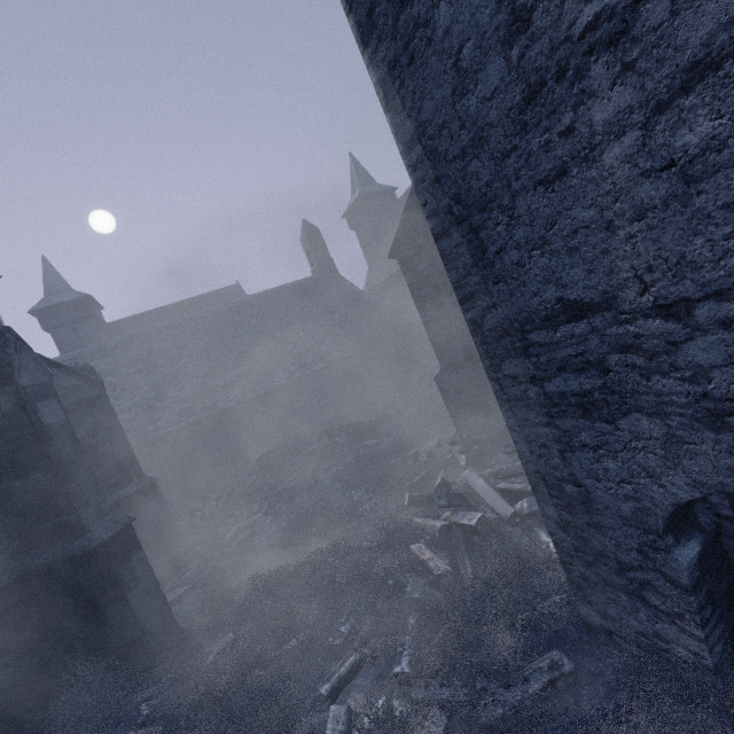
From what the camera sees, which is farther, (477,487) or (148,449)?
(148,449)

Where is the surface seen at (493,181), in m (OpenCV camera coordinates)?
(0.89, -1.30, 2.58)

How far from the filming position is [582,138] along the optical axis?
2012 millimetres

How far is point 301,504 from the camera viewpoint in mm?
9898

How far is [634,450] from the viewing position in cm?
246

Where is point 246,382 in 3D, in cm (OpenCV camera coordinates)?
(-636, 81, 1928)

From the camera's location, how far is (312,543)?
6938 mm

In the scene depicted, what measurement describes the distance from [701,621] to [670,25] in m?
3.51

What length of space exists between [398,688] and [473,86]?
5401 millimetres

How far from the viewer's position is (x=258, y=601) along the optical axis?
5727 millimetres

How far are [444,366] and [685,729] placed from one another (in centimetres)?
536

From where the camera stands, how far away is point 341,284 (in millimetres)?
26266

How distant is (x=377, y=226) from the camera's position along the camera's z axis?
34.3 m

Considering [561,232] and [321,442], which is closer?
[561,232]

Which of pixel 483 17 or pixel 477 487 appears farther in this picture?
pixel 477 487

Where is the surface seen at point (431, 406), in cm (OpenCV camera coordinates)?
(250, 153, 1416)

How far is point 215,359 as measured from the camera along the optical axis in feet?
67.5

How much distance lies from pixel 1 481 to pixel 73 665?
2.74 meters

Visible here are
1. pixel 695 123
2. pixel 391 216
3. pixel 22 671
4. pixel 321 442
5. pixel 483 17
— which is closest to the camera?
pixel 695 123

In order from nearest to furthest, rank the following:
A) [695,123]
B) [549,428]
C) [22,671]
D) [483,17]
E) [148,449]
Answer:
[695,123], [483,17], [549,428], [22,671], [148,449]

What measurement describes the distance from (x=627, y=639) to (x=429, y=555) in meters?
2.36

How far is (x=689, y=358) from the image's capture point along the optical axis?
6.50 feet

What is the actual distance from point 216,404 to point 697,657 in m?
18.4
